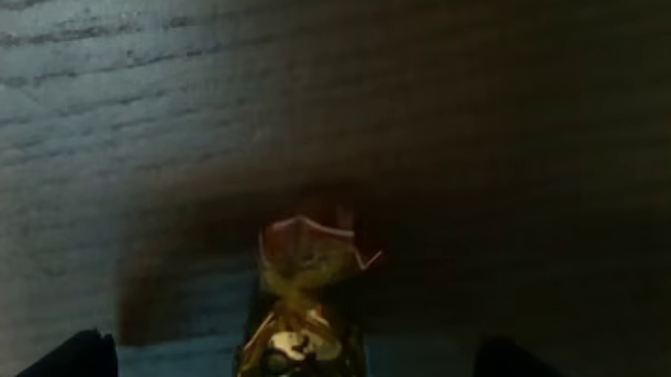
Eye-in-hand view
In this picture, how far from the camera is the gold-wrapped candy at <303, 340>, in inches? The depth is 3.6 inches.
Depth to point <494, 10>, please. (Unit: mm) Depth: 90 millimetres.
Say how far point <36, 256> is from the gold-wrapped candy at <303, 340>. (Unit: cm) approx 4.5 centimetres
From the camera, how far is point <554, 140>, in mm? That's 97 millimetres.
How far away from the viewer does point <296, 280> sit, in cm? About 9.3 centimetres from the camera.
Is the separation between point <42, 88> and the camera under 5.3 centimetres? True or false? False.
